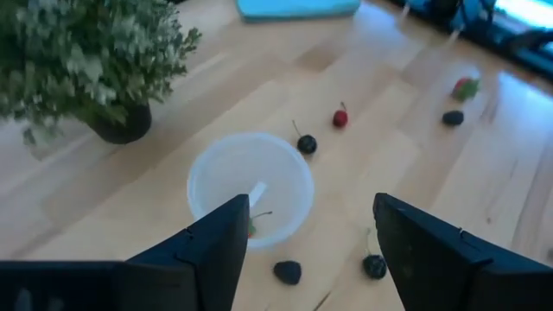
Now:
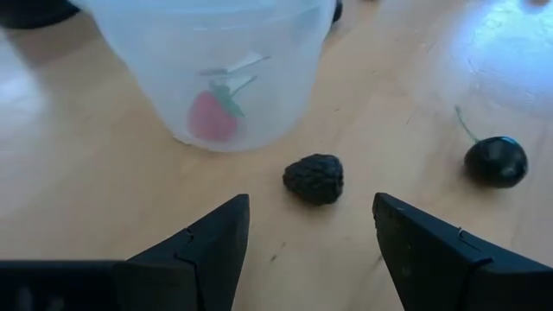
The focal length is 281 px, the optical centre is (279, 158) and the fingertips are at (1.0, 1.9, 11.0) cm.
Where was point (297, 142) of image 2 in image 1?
[286, 250]
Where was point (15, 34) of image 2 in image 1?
[114, 150]
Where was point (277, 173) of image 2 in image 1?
[271, 266]
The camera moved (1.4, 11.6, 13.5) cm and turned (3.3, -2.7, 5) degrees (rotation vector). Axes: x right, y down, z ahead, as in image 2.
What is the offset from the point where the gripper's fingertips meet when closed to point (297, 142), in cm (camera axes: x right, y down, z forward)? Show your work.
Match in image 1: (286, 250)
Lens distortion: small
Corrected for the turn = (286, 250) rotated by (-3.3, 2.7, -5) degrees = (308, 267)
Parallax in y = 267 − 142 = 125 px
Pixels from centre = 267 − 158 = 109 px
Depth = (focal length × move down − pixels from centre × move ahead) ÷ parallax = (281 × 11.6 − 109 × 13.5) ÷ 125 = (3259.6 − 1471.5) ÷ 125 = 1788.1 ÷ 125 = 14.3 cm
Right of the camera = (x − centre x) × depth ÷ focal length = (297 − 279) × 14.3 ÷ 281 = 0.9 cm
Down from the camera = (y − centre y) × depth ÷ focal length = (142 − 158) × 14.3 ÷ 281 = -0.8 cm
Offset = (right, down, depth) − fingertips = (0.9, -0.8, 14.3) − (1.0, 1.9, 11.0) = (-0.1, -2.7, 3.3) cm
Between the fingers? no
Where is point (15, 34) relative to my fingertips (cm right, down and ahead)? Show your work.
Match in image 1: (114, 150)
Lens distortion: small
Corrected for the turn = (114, 150) rotated by (-3.3, 2.7, -5) degrees = (132, 180)
Parallax in y = 180 − 34 = 146 px
Pixels from centre = 180 − 158 = 22 px
Depth = (focal length × move down − pixels from centre × move ahead) ÷ parallax = (281 × 11.6 − 22 × 13.5) ÷ 146 = (3259.6 − 297) ÷ 146 = 2962.6 ÷ 146 = 20.3 cm
Right of the camera ≈ -19.3 cm
Down from the camera ≈ -9.1 cm
Offset = (right, down, depth) − fingertips = (-19.3, -9.1, 20.3) − (1.0, 1.9, 11.0) = (-20.3, -11.0, 9.3) cm
Between the fingers? no
